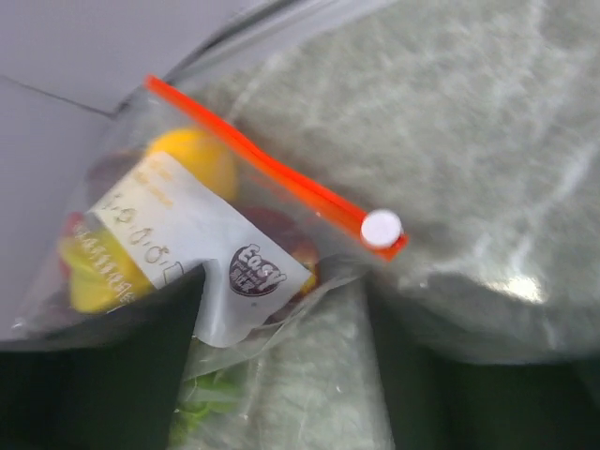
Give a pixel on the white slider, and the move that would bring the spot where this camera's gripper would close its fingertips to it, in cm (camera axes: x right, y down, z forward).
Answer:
(382, 229), offset (3.6, -1.7, -1.5)

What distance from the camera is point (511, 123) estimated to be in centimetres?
16.9

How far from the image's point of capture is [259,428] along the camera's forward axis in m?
0.231

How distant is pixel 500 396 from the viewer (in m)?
0.050

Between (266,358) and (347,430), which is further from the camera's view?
(266,358)

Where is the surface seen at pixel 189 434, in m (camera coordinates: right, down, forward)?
(-0.080, 0.152, 0.267)

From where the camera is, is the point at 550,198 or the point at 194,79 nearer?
the point at 550,198

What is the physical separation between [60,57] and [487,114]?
1.162 feet

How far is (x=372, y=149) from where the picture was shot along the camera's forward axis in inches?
8.27

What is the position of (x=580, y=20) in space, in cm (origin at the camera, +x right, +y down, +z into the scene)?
(12.3, -9.0, 15.9)

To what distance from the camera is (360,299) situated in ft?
0.663

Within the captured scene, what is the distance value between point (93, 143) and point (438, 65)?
1.160 feet

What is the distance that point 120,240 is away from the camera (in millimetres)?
178

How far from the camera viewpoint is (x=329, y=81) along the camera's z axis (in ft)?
0.769

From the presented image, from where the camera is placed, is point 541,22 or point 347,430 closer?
point 541,22

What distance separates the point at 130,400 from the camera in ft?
0.287

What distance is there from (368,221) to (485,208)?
7.2 cm

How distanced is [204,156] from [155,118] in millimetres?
182
